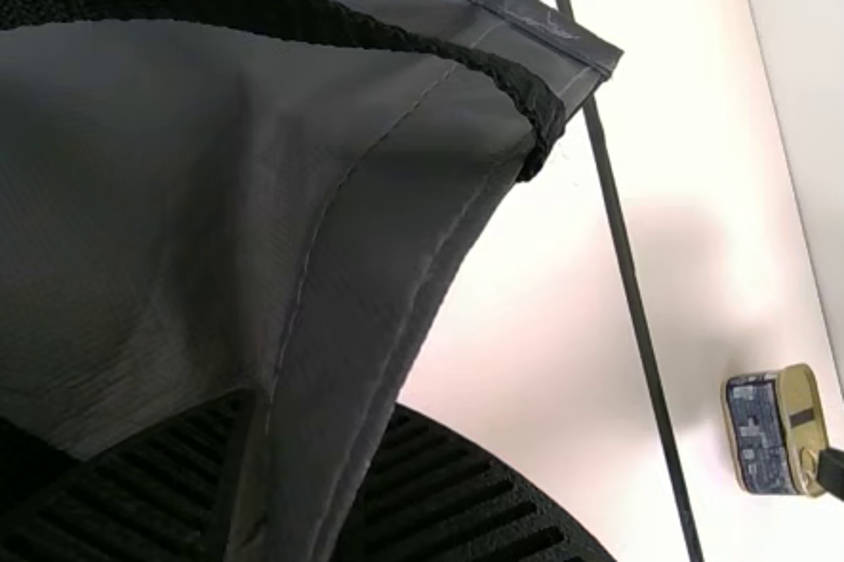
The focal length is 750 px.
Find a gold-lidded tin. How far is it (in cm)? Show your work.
Pixel: (774, 406)
Opposite edges: (765, 372), (789, 494)
Apparent span = sqrt((789 - 765)^2 + (494 - 372)^2) = 124 px
Physical span: about 9.2 cm
Depth = focal length * physical span / apparent span = 750 * 9.2 / 124 = 55.6 cm
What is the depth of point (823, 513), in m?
0.648
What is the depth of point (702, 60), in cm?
64.5
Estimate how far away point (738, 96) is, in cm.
67.2
